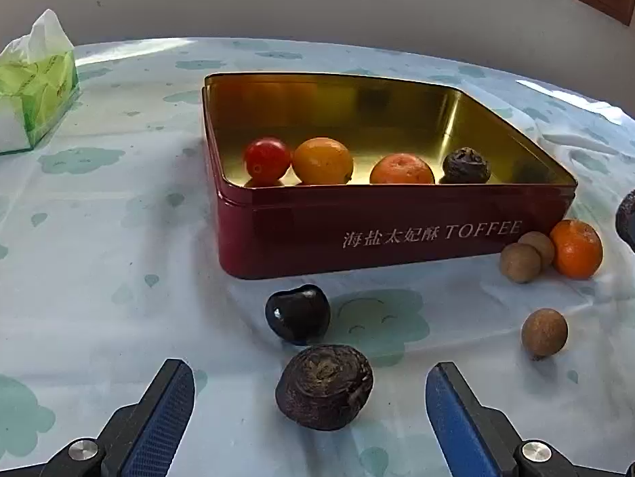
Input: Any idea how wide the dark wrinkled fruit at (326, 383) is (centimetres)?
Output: roughly 3.2 centimetres
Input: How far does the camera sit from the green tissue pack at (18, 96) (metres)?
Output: roughly 0.256 metres
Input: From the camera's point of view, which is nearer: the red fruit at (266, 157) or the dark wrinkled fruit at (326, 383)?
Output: the dark wrinkled fruit
